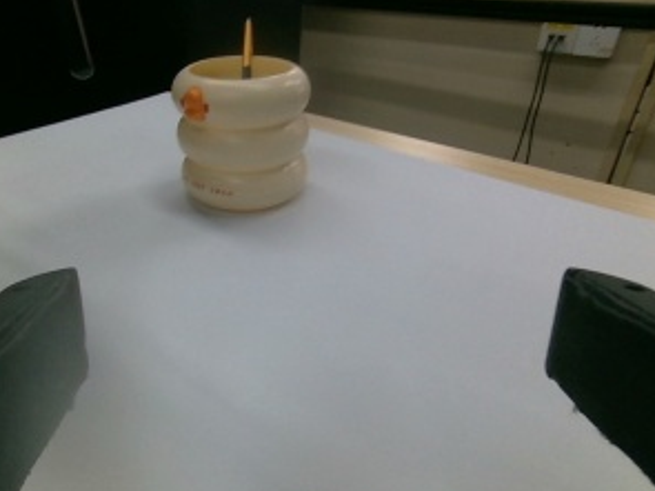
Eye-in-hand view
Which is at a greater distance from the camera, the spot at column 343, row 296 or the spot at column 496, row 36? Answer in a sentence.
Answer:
In this photo, of the spot at column 343, row 296 and the spot at column 496, row 36, the more distant one is the spot at column 496, row 36.
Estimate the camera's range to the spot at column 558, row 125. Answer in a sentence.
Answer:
Seen from the camera, the spot at column 558, row 125 lies at a depth of 54.6 in.
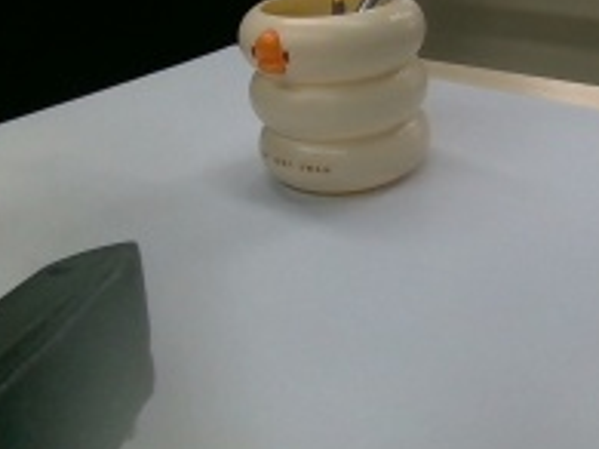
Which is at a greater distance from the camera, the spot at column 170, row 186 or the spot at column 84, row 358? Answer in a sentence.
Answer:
In this photo, of the spot at column 170, row 186 and the spot at column 84, row 358, the more distant one is the spot at column 170, row 186.
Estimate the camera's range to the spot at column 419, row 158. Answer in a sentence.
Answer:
Seen from the camera, the spot at column 419, row 158 lies at a depth of 15.1 in.
